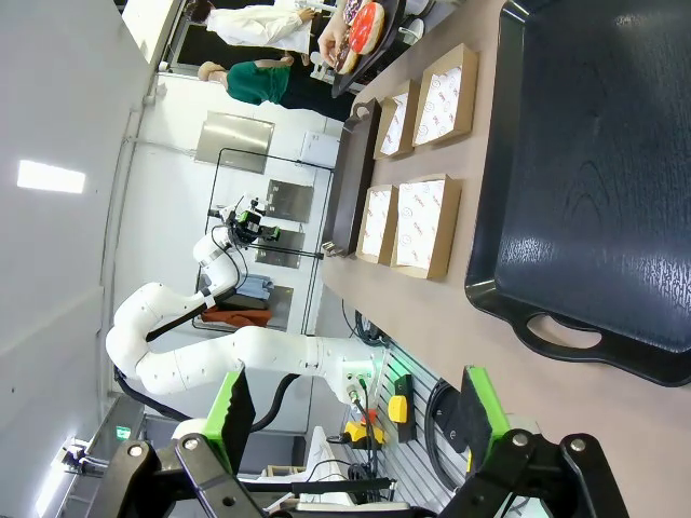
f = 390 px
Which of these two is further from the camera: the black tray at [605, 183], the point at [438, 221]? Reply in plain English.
It would be the point at [438, 221].
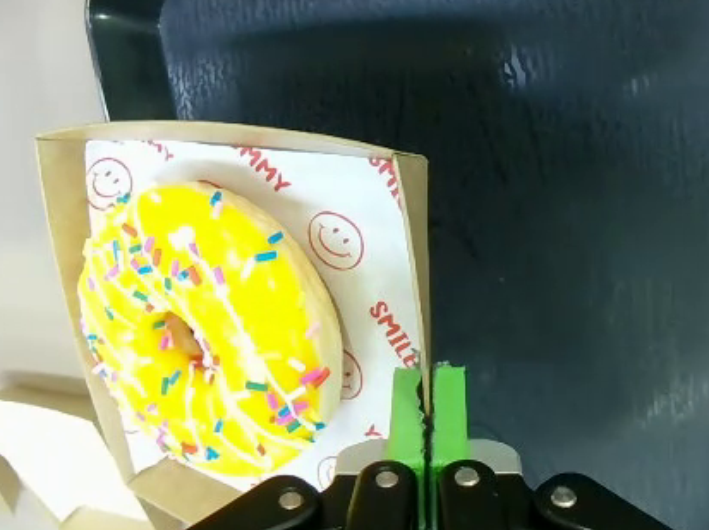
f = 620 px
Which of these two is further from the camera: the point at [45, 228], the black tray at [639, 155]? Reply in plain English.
It would be the point at [45, 228].
